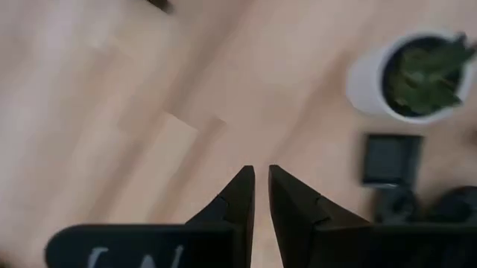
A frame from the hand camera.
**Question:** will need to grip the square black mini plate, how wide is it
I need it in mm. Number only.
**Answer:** 60

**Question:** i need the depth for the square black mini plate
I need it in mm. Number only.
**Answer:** 272

